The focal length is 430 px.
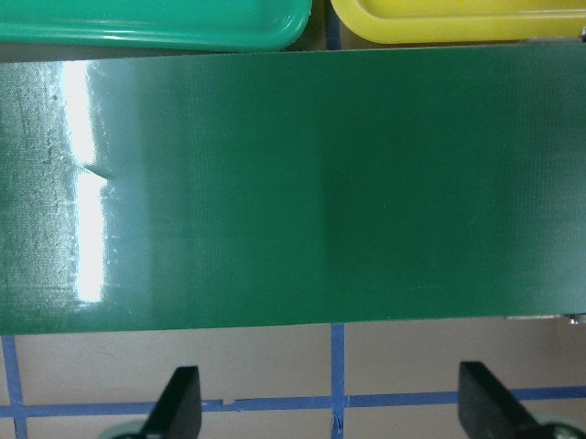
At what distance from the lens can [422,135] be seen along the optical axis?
0.230 m

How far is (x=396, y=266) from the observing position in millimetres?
240

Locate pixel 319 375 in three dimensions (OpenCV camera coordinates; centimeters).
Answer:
(1.8, 11.9, 32.5)

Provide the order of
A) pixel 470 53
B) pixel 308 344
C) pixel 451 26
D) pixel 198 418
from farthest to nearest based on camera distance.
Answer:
pixel 308 344
pixel 451 26
pixel 470 53
pixel 198 418

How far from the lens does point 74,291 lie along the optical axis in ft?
0.788

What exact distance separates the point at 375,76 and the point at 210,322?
163 millimetres

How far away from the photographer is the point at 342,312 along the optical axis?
243mm

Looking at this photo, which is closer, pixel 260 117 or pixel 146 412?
pixel 260 117

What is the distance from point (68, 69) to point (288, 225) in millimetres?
143

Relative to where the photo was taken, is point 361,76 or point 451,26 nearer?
point 361,76

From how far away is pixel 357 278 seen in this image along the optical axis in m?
0.240

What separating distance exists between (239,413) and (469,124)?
0.263m

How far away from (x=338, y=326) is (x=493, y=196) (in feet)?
0.481

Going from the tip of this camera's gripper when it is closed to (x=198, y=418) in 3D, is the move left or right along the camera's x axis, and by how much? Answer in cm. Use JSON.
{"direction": "left", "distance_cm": 4.4}

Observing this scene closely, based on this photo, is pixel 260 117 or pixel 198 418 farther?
pixel 260 117

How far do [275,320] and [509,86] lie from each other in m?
0.181

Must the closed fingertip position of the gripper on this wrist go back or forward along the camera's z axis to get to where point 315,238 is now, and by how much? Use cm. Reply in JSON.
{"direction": "forward", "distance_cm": 7.7}

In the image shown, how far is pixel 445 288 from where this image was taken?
0.241 m

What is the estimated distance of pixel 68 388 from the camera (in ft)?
1.062

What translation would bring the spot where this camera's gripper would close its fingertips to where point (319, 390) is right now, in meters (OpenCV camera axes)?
(0.007, 0.074, 0.166)

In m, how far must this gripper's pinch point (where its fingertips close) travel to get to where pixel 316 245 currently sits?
0.089

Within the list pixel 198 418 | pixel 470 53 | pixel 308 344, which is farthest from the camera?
pixel 308 344

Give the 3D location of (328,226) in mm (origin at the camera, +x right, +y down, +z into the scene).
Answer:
(18, 4, 237)

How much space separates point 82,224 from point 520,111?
0.247m

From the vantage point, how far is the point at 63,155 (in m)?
0.231

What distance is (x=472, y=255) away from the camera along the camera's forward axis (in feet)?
0.785

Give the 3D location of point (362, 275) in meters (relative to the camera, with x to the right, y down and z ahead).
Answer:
(0.038, 0.032, 0.240)
